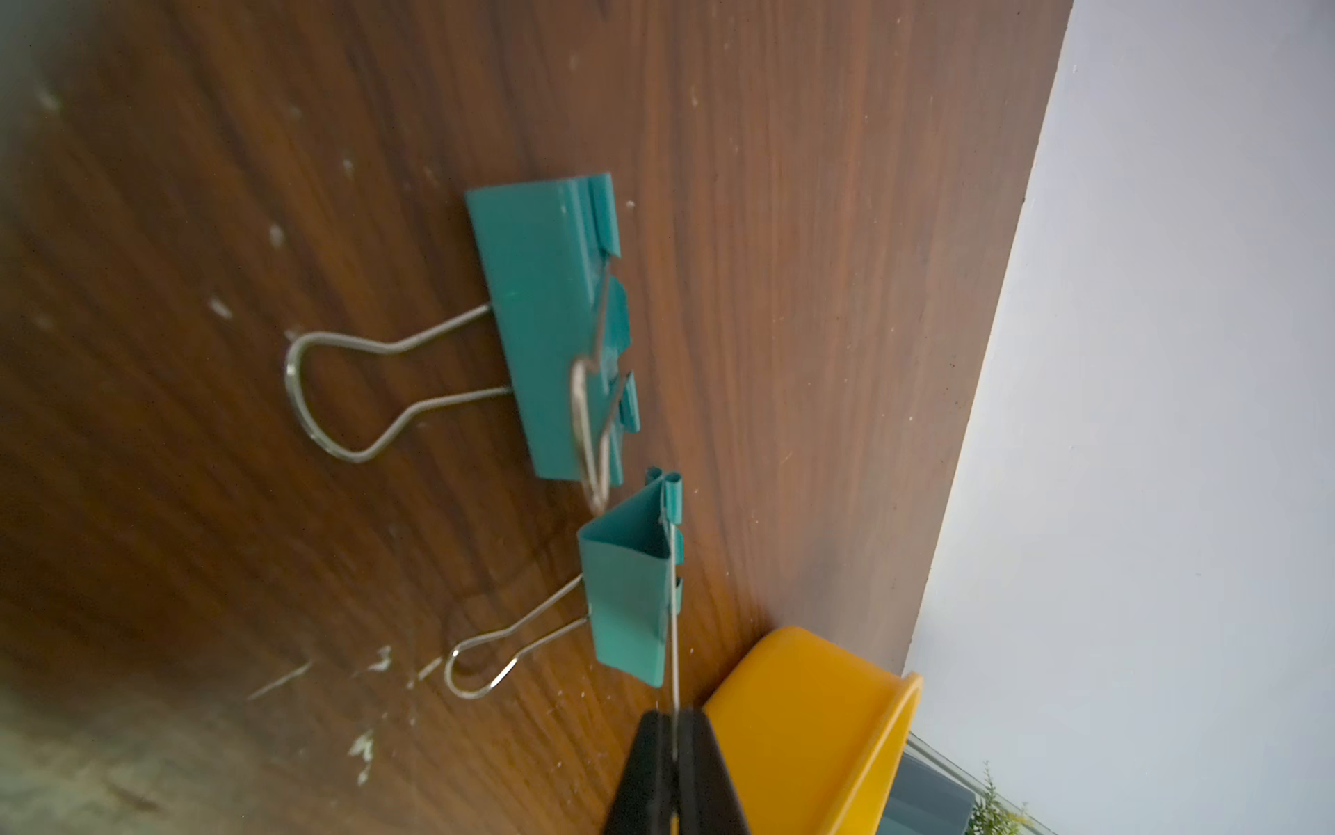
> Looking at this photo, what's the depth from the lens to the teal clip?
Approximately 108 millimeters.
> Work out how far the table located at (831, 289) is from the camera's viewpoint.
Estimated at 183 millimeters.
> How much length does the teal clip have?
Somewhere around 47 millimeters.
